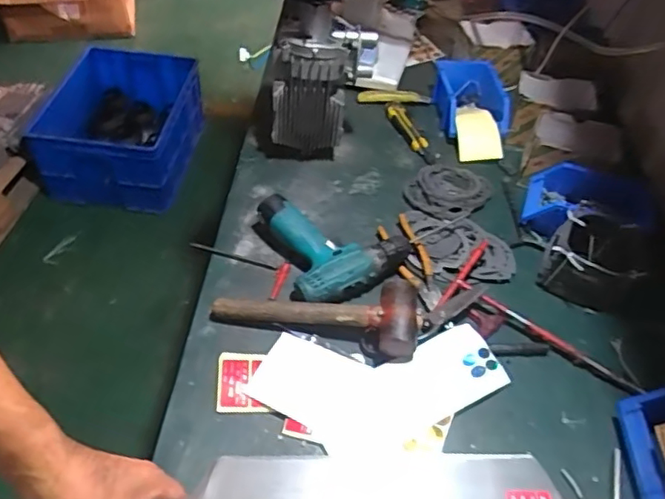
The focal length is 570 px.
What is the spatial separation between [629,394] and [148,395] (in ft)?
3.792

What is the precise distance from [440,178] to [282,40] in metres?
0.362

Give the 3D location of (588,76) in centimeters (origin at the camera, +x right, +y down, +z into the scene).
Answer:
(49.3, -33.4, 112.3)

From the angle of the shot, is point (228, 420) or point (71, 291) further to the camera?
point (71, 291)

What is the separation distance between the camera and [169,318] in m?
1.597

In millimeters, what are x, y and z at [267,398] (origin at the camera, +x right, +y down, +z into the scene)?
(-81, 185, 711)

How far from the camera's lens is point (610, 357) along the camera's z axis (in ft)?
2.665

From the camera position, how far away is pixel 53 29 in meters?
2.509

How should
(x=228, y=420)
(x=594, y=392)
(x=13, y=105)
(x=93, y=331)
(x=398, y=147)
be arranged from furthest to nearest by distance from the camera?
(x=13, y=105), (x=93, y=331), (x=398, y=147), (x=594, y=392), (x=228, y=420)

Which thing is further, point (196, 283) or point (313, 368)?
point (196, 283)

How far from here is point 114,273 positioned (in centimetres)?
170.0

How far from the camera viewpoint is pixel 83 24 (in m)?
2.492

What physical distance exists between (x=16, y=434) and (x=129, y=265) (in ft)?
4.434

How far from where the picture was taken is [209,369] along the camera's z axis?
0.736 metres

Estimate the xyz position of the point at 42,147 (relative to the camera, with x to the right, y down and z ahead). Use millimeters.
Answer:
(-890, -314, 1730)

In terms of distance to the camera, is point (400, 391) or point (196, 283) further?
point (196, 283)

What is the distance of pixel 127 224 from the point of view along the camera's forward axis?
5.878 feet

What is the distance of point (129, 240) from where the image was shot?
174.8cm

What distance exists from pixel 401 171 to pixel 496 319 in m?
0.356

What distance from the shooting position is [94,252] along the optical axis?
5.750ft

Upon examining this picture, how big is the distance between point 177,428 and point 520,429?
42.4 cm

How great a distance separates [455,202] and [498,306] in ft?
0.724

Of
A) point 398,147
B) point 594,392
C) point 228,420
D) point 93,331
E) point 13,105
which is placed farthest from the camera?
point 13,105
